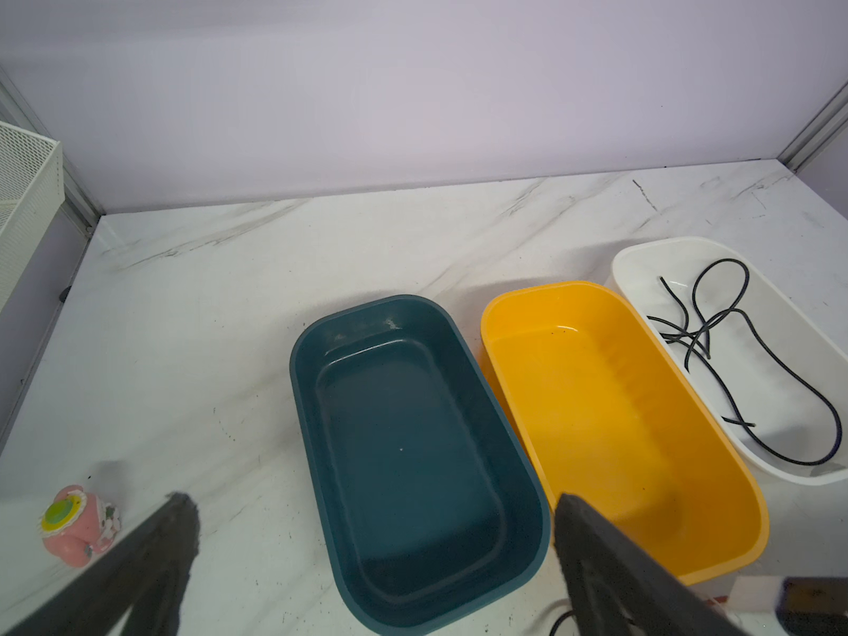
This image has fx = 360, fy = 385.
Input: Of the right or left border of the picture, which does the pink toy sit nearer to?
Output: left
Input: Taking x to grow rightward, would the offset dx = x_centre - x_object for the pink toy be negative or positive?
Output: positive
